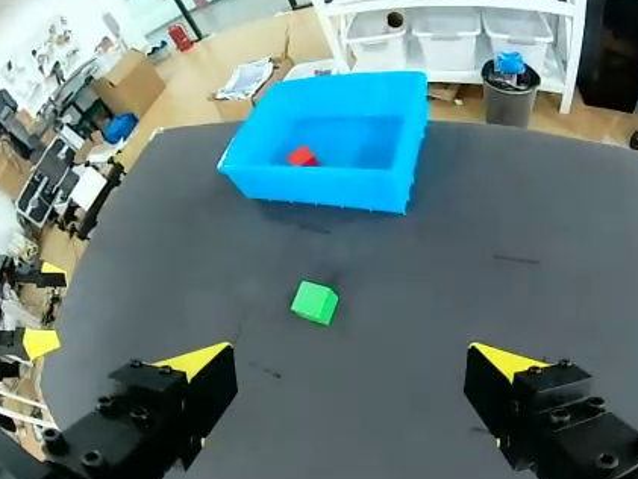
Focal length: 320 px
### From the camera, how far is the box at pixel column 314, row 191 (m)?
About 0.348 m from the camera.

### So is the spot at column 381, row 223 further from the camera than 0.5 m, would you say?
No.

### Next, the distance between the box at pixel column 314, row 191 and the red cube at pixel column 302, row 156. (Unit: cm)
approx 6.0 cm

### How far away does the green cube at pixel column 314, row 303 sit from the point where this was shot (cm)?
That's 28.6 cm.

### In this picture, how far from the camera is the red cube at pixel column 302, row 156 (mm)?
Its depth is about 380 mm.

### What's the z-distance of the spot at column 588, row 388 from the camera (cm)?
I'd estimate 5.6 cm.

